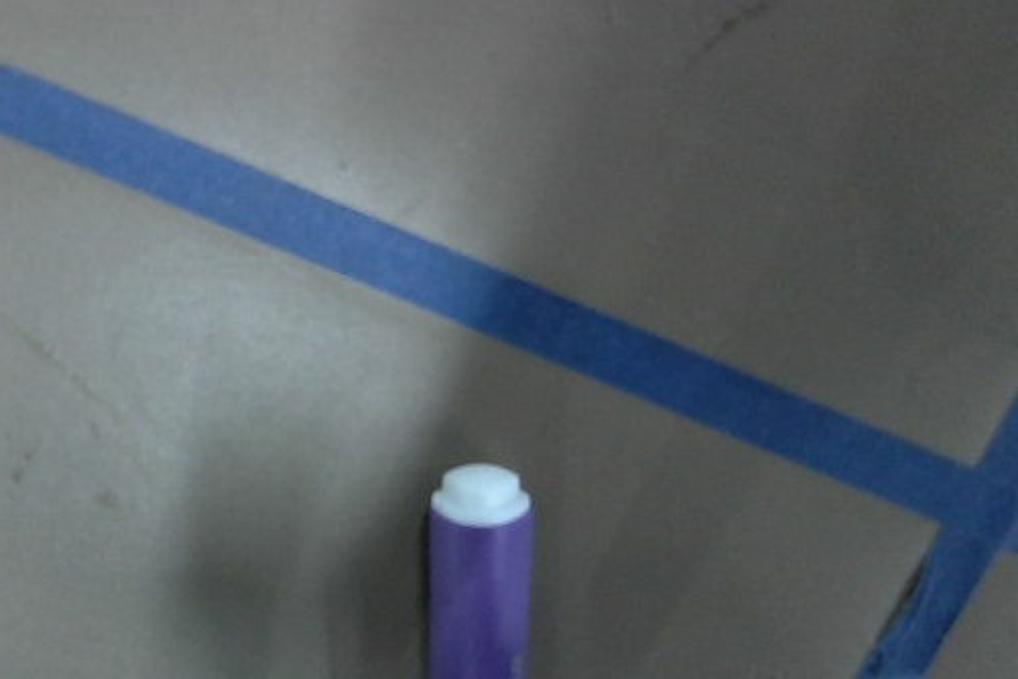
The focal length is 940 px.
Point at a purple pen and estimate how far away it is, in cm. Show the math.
Position in the image: (482, 523)
Edges: (429, 676), (523, 676)
Apparent size = 523 - 429 = 94 px
Physical size ≈ 1.5 cm
Distance = focal length * physical size / apparent size = 940 * 1.5 / 94 = 15.0 cm
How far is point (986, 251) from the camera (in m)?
0.14
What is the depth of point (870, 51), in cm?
13.6
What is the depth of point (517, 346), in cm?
14.8
